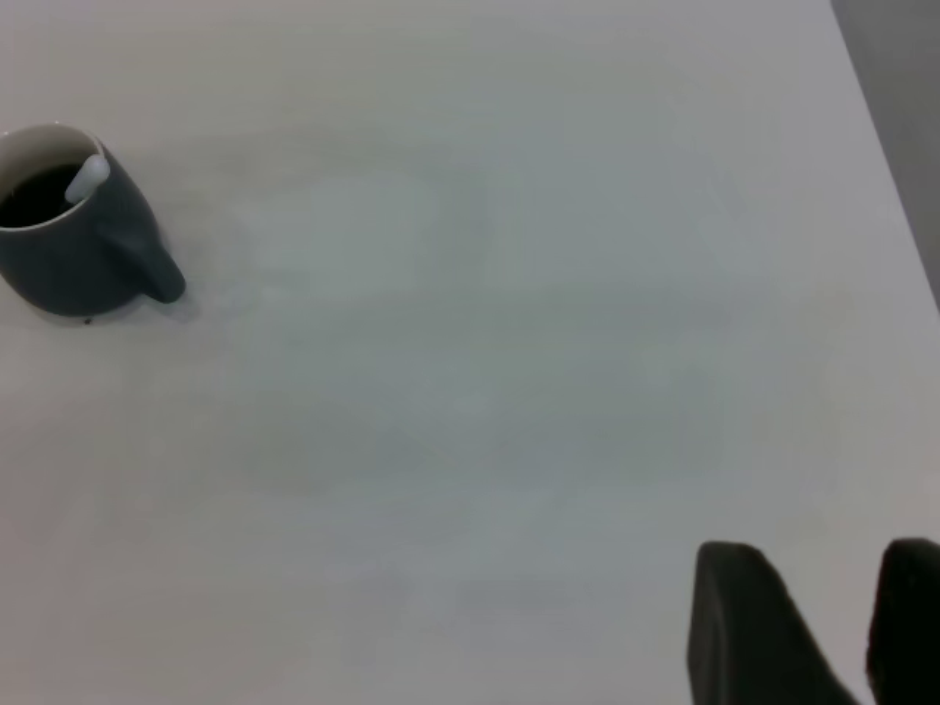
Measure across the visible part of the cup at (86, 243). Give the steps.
Actual size ≈ 11.1 cm
Edges: (65, 126), (99, 313)
Size in pixels = √((99 - 65)² + (313 - 126)²) = 190 px
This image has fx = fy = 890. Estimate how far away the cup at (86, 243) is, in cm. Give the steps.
Depth = focal length × actual size / size in pixels = 890 × 11.1 / 190 = 52.0 cm
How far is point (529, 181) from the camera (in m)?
0.601
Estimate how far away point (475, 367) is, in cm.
53.2
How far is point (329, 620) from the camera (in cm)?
46.1
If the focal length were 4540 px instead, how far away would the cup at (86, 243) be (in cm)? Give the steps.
Depth = focal length × actual size / size in pixels = 4540 × 11.1 / 190 = 265.2 cm
